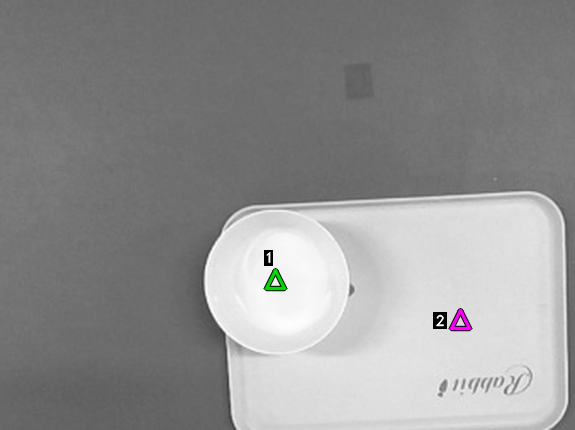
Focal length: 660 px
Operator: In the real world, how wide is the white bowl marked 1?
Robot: 0.120 m
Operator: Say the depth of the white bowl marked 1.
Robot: 0.577 m
